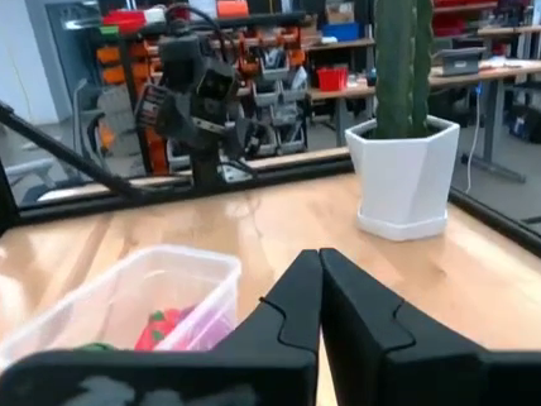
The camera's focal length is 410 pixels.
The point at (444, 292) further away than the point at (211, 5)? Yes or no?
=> No
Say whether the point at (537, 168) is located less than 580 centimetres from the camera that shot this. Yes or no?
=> Yes
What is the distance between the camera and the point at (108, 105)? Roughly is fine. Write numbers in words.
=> Two hundred eighty-one centimetres
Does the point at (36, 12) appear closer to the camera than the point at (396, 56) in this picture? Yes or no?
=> No
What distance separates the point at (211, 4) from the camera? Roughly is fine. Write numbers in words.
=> Two hundred twenty-two centimetres
